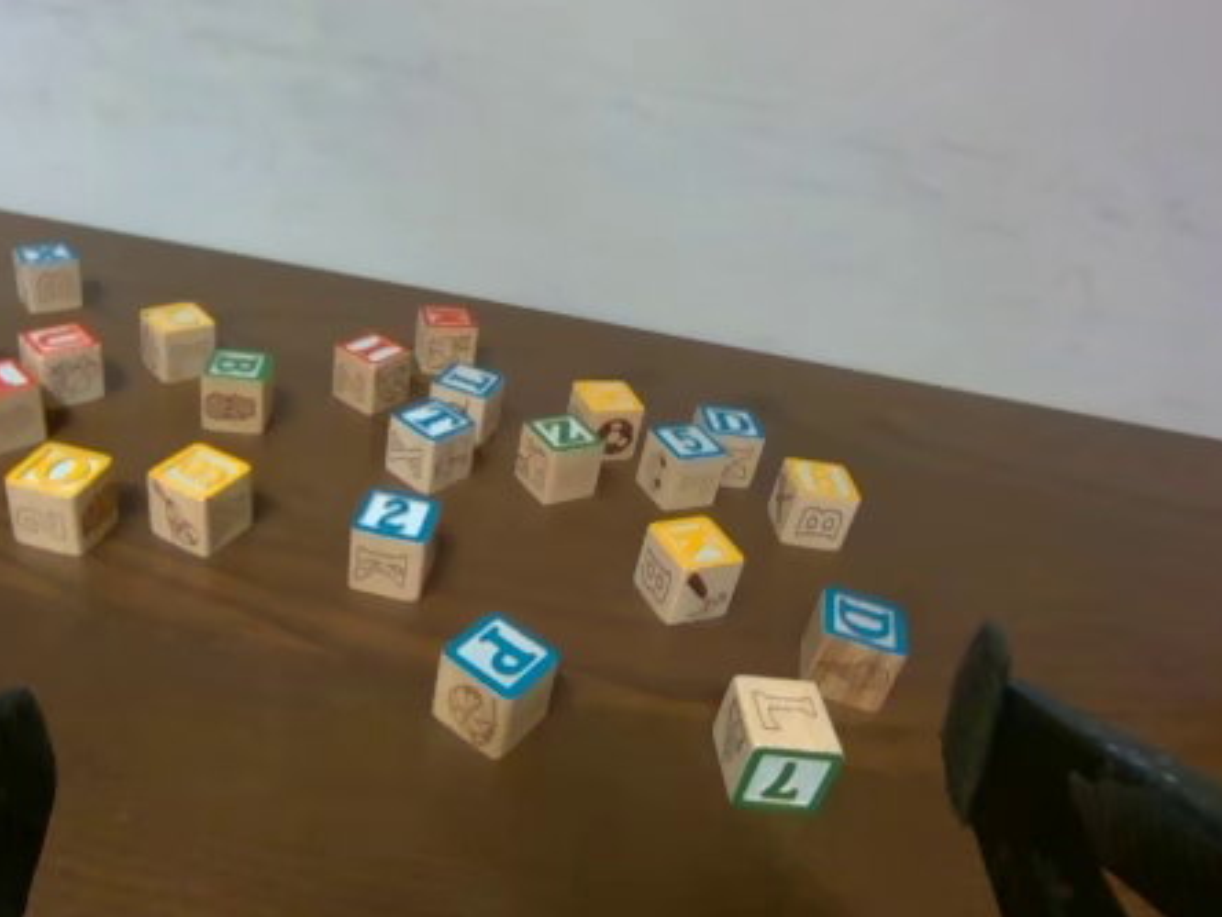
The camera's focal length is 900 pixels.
| object width the cube located at <694, 560> | 0.04 m |
| camera-to-cube located at <694, 560> distance | 0.36 m |
| the yellow block located at <64, 469> depth value | 0.35 m |
| Euclidean the cube located at <694, 560>–the yellow block located at <64, 469> | 0.25 m |
